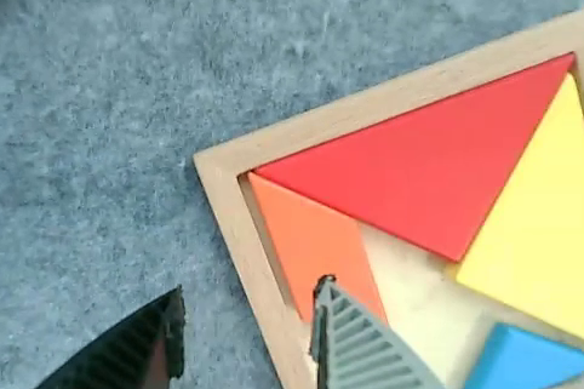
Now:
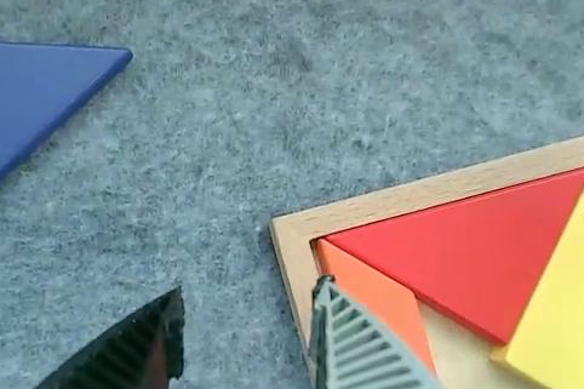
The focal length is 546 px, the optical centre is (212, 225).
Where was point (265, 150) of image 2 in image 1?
[183, 73]
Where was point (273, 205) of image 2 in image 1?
[197, 135]
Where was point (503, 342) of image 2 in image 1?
[455, 261]
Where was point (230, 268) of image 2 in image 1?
[157, 208]
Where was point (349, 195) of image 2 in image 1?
[285, 115]
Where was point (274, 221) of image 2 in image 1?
[196, 157]
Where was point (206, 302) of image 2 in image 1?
[136, 245]
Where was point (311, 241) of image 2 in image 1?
[239, 177]
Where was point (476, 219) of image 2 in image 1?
[427, 134]
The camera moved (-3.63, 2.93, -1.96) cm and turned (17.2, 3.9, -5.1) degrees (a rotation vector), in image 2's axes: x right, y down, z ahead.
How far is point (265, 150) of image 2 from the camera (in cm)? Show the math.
Match in image 1: (183, 73)
Lens distortion: small
Corrected for the turn = (183, 73) rotated by (-17.2, -3.9, 5.1) degrees = (153, 237)
Disparity in x = 153 - 265 = -112 px
Pixels from centre = 153 - 212 = -59 px
Depth = (focal length * move right - pixels from centre * move ahead) / disparity = (546 * (-3.63) - (-59) * (-1.96)) / (-112) = (-1981.98 - 115.64) / (-112) = -2097.62 / (-112) = 18.7 cm
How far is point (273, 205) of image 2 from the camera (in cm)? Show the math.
Match in image 1: (197, 135)
Lens distortion: small
Corrected for the turn = (197, 135) rotated by (-17.2, -3.9, 5.1) degrees = (160, 297)
Disparity in x = 160 - 273 = -113 px
Pixels from centre = 160 - 212 = -52 px
Depth = (focal length * move right - pixels from centre * move ahead) / disparity = (546 * (-3.63) - (-52) * (-1.96)) / (-113) = (-1981.98 - 101.92) / (-113) = -2083.9 / (-113) = 18.4 cm
